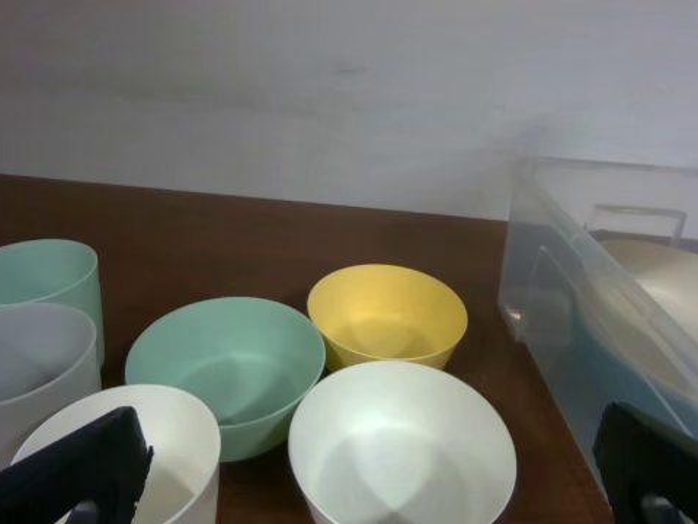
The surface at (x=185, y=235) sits 0.53m from the camera.
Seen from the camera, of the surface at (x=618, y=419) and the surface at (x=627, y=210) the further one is the surface at (x=627, y=210).
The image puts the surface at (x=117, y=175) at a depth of 0.63m.
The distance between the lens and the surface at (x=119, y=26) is 0.54m.
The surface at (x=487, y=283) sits 0.48m from the camera.
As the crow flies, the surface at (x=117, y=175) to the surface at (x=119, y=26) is 0.18m.
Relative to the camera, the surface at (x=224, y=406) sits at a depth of 0.32m.
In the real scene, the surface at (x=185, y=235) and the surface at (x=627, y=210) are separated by 0.45m, point to point.
